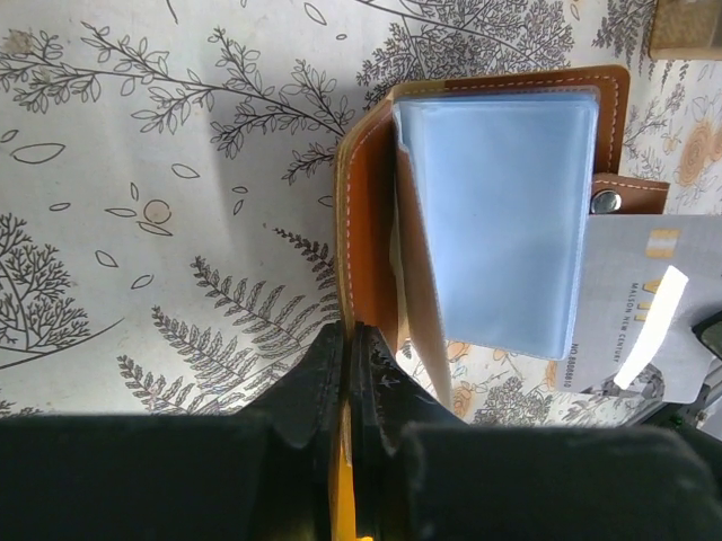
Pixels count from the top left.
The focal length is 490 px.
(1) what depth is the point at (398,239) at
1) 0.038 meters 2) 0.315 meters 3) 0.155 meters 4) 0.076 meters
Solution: 3
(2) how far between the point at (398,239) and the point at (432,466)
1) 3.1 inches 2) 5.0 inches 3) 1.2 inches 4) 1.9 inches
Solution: 2
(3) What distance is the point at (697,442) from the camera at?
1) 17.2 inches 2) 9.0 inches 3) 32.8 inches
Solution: 1
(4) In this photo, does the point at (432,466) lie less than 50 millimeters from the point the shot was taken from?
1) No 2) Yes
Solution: 2
